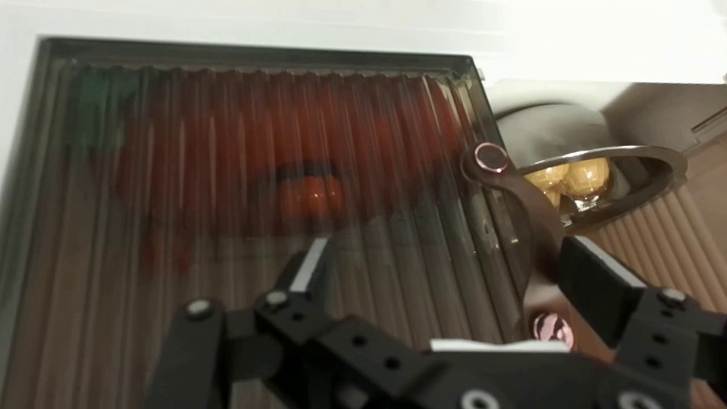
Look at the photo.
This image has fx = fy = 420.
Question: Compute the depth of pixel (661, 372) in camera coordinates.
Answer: 82 millimeters.

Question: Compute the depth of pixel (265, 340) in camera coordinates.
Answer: 110 millimeters.

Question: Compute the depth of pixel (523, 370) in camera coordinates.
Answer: 90 millimeters.

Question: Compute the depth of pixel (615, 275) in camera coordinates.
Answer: 128 millimeters.

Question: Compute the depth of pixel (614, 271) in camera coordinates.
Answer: 130 millimeters.

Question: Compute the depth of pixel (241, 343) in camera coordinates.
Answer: 97 millimeters.

